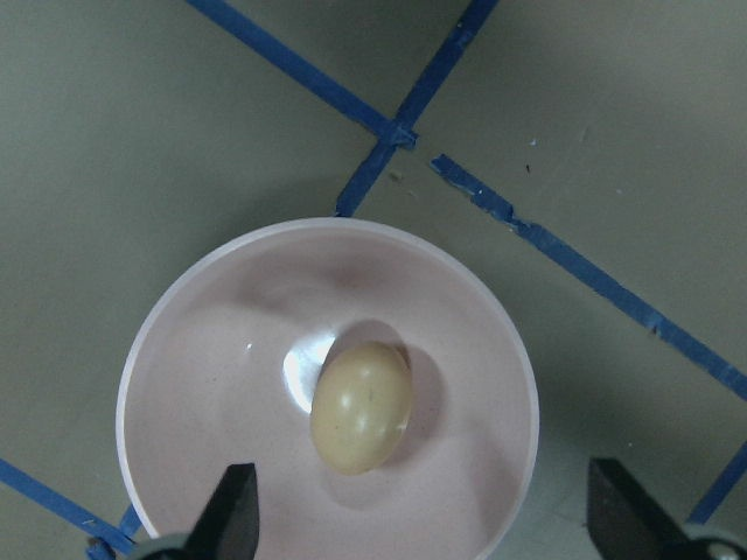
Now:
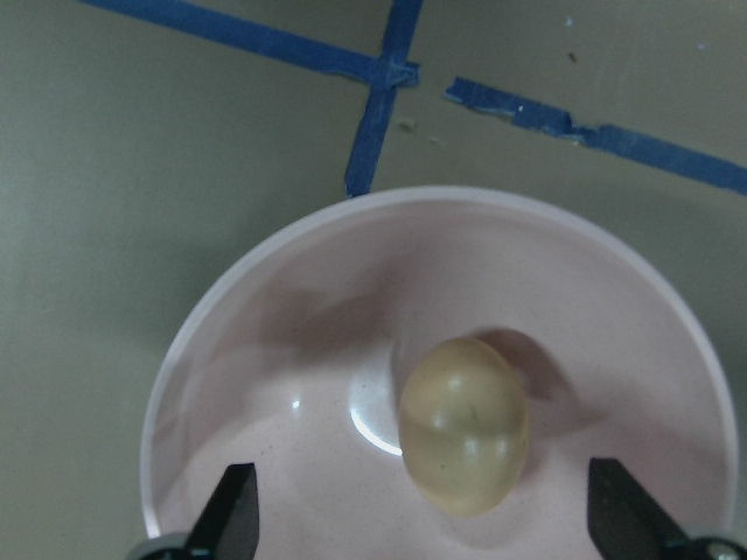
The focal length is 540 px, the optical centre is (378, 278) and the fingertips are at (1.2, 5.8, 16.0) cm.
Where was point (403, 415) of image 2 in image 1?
[322, 382]
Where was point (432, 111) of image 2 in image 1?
[417, 172]
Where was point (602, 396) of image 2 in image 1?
[465, 416]
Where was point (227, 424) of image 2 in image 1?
[192, 347]
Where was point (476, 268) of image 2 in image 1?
[410, 296]
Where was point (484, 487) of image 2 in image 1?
[361, 453]
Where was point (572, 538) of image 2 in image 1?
[414, 515]
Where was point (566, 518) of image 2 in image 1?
[414, 500]
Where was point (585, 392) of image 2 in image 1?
[455, 413]
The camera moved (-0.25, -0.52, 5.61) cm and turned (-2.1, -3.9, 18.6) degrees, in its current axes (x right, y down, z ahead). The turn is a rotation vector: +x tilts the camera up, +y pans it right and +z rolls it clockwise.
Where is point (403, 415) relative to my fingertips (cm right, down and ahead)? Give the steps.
In image 1: (322, 382)
Lens distortion: small
Corrected for the turn = (322, 382) rotated by (2.1, 3.9, -18.6) degrees = (391, 368)
Parallax in y = 368 - 415 = -47 px
Pixels from centre = 368 - 278 = 90 px
Depth = (focal length · move down - pixels from centre · move ahead) / parallax = (540 · (-0.52) - 90 · 5.61) / (-47) = (-280.8 - 504.9) / (-47) = -785.7 / (-47) = 16.7 cm
Right of the camera = (x - centre x) · depth / focal length = (403 - 378) · 16.7 / 540 = 0.8 cm
Down from the camera = (y - centre y) · depth / focal length = (415 - 278) · 16.7 / 540 = 4.2 cm
Offset = (right, down, depth) - fingertips = (0.8, 4.2, 16.7) - (1.2, 5.8, 16.0) = (-0.4, -1.6, 0.7) cm
Between the fingers? maybe
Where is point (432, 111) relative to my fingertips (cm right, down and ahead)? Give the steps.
In image 1: (417, 172)
Lens distortion: small
Corrected for the turn = (417, 172) rotated by (2.1, 3.9, -18.6) degrees = (414, 138)
Parallax in y = 138 - 111 = 27 px
Pixels from centre = 138 - 278 = -140 px
Depth = (focal length · move down - pixels from centre · move ahead) / parallax = (540 · (-0.52) - (-140) · 5.61) / 27 = (-280.8 - (-785.4)) / 27 = 504.6 / 27 = 18.7 cm
Right of the camera = (x - centre x) · depth / focal length = (432 - 378) · 18.7 / 540 = 1.9 cm
Down from the camera = (y - centre y) · depth / focal length = (111 - 278) · 18.7 / 540 = -5.8 cm
Offset = (right, down, depth) - fingertips = (1.9, -5.8, 18.7) - (1.2, 5.8, 16.0) = (0.7, -11.6, 2.7) cm
Between the fingers? no
